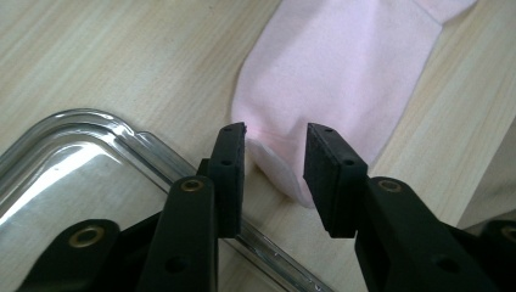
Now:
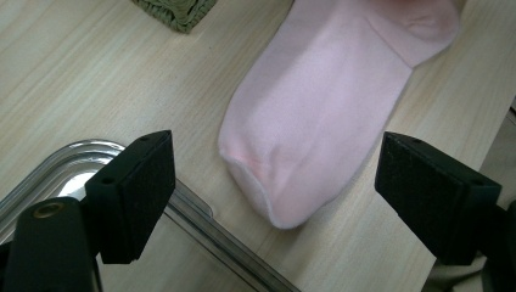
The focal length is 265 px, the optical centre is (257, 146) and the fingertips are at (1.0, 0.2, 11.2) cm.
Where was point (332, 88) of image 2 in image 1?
[353, 53]
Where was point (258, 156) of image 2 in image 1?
[280, 130]
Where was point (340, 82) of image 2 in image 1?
[360, 46]
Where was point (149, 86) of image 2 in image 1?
[142, 50]
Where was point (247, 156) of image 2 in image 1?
[266, 130]
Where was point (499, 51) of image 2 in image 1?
out of view
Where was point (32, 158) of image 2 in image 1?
[12, 129]
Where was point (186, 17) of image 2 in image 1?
out of view
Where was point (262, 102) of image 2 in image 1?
[279, 72]
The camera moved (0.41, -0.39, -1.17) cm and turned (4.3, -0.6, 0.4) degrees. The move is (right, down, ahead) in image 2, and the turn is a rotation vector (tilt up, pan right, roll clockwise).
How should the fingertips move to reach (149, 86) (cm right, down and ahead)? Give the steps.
In image 1: (142, 50)
Lens distortion: small
Corrected for the turn = (142, 50) rotated by (-4.3, 0.6, -0.4) degrees = (147, 73)
Shift in y = 73 - 86 = -13 px
Pixels from centre = 73 - 146 = -73 px
Depth = (focal length * move down - pixels from centre * move ahead) / shift = (265 * (-0.39) - (-73) * (-1.17)) / (-13) = (-103.35 - 85.41) / (-13) = -188.76 / (-13) = 14.5 cm
Right of the camera = (x - centre x) * depth / focal length = (149 - 257) * 14.5 / 265 = -5.9 cm
Down from the camera = (y - centre y) * depth / focal length = (86 - 146) * 14.5 / 265 = -3.3 cm
From the fingertips = (right, down, depth) - fingertips = (-5.9, -3.3, 14.5) - (1.0, 0.2, 11.2) = (-6.9, -3.5, 3.3) cm
Would closing now pinch that exact spot? no
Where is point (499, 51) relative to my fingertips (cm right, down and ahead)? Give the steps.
In image 1: out of view, so can't triangulate
Estimated depth ≈ 16.5 cm
Right of the camera = (x - centre x) * depth / focal length = (499 - 257) * 16.5 / 265 = 15.1 cm
Down from the camera = (y - centre y) * depth / focal length = (51 - 146) * 16.5 / 265 = -5.9 cm
From the fingertips = (right, down, depth) - fingertips = (15.1, -5.9, 16.5) - (1.0, 0.2, 11.2) = (14.1, -6.1, 5.3) cm
Would closing now pinch that exact spot? no
